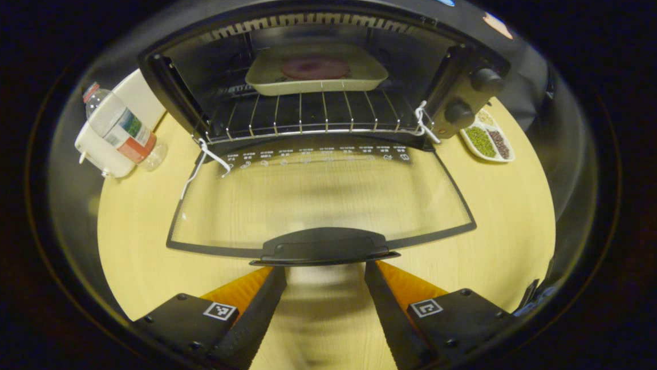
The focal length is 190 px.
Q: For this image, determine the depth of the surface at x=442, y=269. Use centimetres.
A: It's 16.1 cm away.
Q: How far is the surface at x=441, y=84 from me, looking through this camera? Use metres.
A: I'd say 0.127 m.
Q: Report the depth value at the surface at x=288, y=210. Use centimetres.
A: Roughly 18.7 cm from the viewpoint.
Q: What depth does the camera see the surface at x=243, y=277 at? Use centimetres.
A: 10.9 cm.
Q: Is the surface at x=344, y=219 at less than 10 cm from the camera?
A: no
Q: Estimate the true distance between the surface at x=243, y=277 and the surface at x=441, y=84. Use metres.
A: About 0.259 m.
